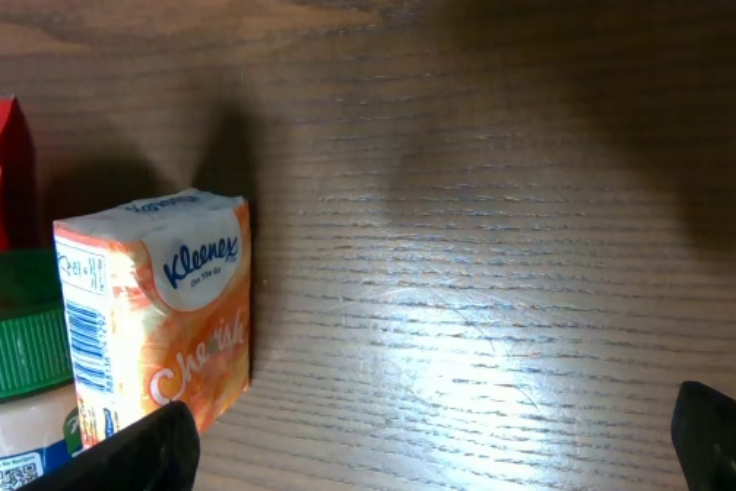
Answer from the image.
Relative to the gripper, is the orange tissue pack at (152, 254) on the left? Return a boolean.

true

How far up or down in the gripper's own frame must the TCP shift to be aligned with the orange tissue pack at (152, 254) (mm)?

up by 24 mm

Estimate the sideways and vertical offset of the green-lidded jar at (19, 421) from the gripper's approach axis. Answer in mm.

left by 113 mm / down by 25 mm

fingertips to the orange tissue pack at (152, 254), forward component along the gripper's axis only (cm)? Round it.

about 3 cm

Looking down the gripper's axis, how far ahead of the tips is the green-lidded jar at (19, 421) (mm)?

about 29 mm

